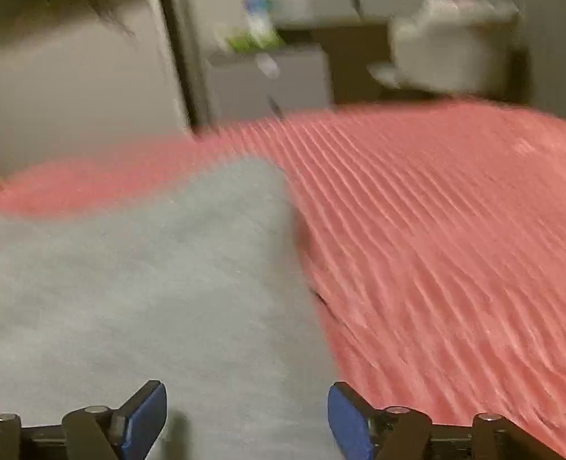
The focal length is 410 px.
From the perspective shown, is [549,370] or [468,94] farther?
[468,94]

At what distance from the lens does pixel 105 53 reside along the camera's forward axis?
1.705 metres

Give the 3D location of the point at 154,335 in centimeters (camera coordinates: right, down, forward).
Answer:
(-6.3, 5.1, 19.4)

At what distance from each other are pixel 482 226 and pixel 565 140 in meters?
0.279

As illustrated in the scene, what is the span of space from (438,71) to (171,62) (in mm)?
980

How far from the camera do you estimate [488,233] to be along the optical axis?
30.1 cm

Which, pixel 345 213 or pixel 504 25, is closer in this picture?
pixel 345 213

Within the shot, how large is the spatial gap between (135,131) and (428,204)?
5.923 ft

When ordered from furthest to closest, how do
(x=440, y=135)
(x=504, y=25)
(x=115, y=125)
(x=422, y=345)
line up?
(x=115, y=125)
(x=504, y=25)
(x=440, y=135)
(x=422, y=345)

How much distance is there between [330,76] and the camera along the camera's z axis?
1.512 m

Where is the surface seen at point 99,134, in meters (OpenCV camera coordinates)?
(-0.868, -0.485, 1.867)

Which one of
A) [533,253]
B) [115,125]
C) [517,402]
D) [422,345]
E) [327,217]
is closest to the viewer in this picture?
[517,402]

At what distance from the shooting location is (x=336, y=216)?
346mm

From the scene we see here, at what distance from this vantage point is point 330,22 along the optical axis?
4.557 feet

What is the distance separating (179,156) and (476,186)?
0.371 metres

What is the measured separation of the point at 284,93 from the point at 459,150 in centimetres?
112.5

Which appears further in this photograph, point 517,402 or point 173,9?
point 173,9

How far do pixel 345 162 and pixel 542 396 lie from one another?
321mm

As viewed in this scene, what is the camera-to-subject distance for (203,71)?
1.623m

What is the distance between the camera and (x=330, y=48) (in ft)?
4.796

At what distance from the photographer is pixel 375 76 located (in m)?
1.493

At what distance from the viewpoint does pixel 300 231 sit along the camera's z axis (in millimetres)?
317

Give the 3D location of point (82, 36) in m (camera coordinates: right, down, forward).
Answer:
(-0.886, -0.929, 1.641)
